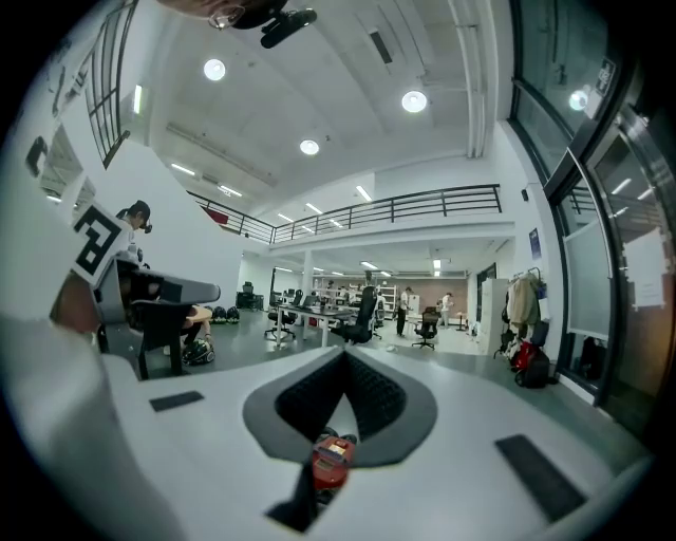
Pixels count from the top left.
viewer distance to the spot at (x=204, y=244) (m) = 3.0
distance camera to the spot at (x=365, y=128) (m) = 4.0
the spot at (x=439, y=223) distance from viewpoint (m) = 3.0
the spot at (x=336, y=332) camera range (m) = 2.4
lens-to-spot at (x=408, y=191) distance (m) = 3.9
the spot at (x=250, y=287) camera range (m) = 6.2
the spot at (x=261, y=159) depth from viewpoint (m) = 5.4
